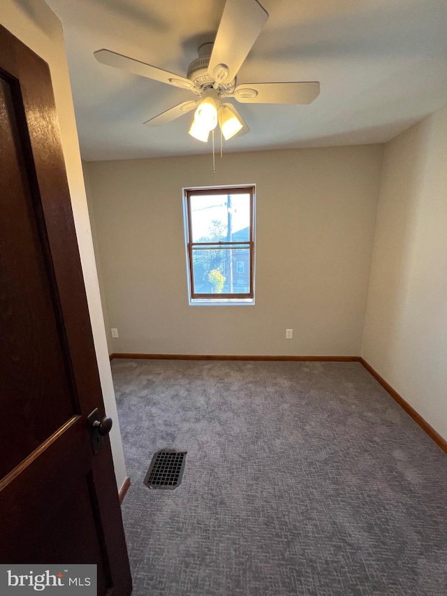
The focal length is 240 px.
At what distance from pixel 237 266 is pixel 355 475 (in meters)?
2.17

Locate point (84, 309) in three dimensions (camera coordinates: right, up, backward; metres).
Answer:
(-0.45, -0.04, -0.76)

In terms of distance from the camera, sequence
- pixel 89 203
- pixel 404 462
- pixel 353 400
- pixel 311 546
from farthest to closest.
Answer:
pixel 89 203 → pixel 353 400 → pixel 404 462 → pixel 311 546

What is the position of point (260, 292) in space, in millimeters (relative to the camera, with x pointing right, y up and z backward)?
(440, 67, -2834)

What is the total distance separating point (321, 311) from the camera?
2832 millimetres

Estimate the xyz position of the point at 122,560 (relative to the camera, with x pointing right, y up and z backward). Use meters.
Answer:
(-0.41, -1.06, -0.95)

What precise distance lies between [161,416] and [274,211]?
93.1 inches

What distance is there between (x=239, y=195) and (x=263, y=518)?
2777 millimetres

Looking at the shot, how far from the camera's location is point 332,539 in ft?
4.01

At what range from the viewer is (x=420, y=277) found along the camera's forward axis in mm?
1972

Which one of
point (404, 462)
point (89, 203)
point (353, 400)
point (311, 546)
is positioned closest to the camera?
point (311, 546)

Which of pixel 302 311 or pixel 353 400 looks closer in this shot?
pixel 353 400

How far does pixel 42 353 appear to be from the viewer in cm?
61

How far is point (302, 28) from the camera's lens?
3.38 feet

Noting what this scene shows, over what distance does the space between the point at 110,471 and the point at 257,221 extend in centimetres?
245

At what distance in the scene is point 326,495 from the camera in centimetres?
143

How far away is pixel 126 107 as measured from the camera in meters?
1.57

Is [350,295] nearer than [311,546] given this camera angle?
No

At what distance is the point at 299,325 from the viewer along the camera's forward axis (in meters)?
2.89

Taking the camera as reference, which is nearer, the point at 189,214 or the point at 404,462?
the point at 404,462

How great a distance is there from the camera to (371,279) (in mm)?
2656

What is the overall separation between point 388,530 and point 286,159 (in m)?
2.98

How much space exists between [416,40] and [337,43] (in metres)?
0.36
